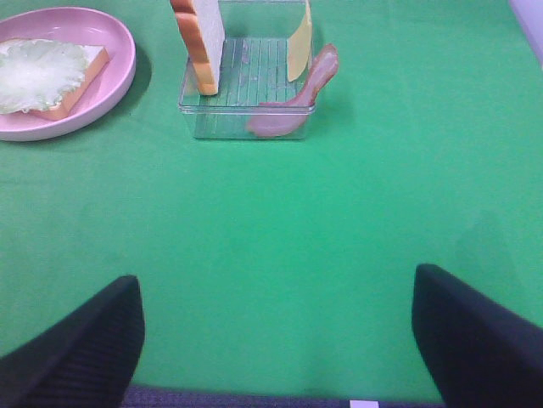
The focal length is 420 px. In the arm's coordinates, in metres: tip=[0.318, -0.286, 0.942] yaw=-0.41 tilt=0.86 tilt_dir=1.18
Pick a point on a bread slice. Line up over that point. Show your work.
Bread slice: at (198, 17)
Going straight down, the gripper lands at: (270, 373)
Gap right in the picture ≈ -0.065 m
Gap up in the picture ≈ 0.302 m
Picture right, in the arm's axes = (cos(yaw), sin(yaw)) = (cos(-0.41), sin(-0.41)) = (0.917, -0.399)
Picture up, in the arm's axes = (-sin(yaw), cos(yaw)) = (0.399, 0.917)
Move = gap right · picture right + gap up · picture up = -0.065 · (0.917, -0.399) + 0.302 · (0.399, 0.917) = (0.061, 0.303) m
Target = tip + move = (0.318, -0.286) + (0.061, 0.303) = (0.379, 0.017) m
Length of the move = √(0.061² + 0.303²) = 0.309 m
Already lined up (within 0.02 m)? 0.309 ≥ 0.02, so no
